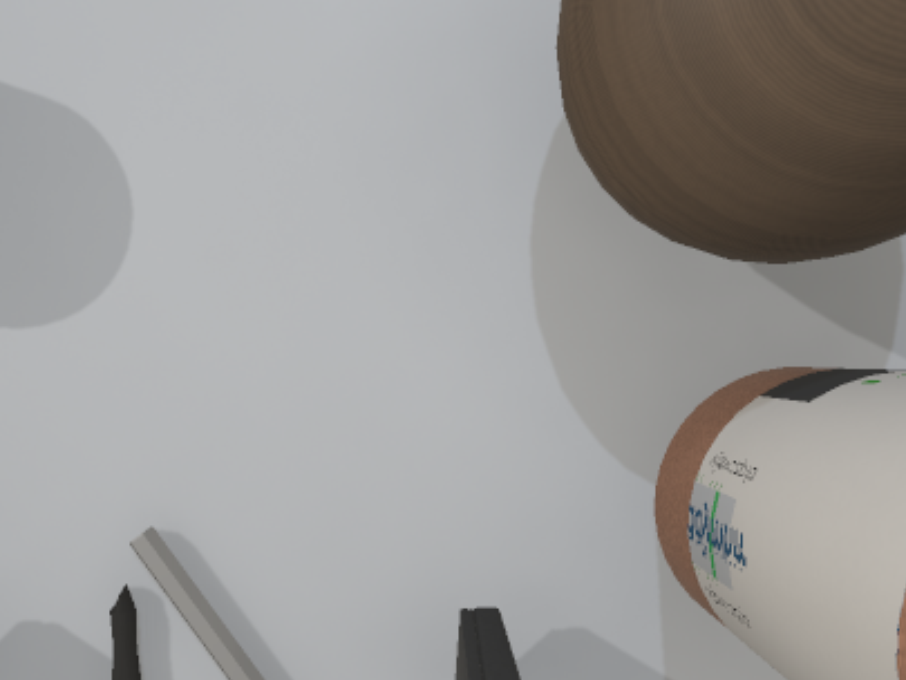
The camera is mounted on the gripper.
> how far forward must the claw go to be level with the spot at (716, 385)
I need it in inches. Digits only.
0.8
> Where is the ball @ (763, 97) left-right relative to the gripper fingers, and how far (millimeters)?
right: 67
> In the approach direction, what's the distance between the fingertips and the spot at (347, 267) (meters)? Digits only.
0.029
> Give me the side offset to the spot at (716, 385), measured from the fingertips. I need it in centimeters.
right: 8.4
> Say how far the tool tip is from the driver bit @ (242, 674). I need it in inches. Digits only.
0.3
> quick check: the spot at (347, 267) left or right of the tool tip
right
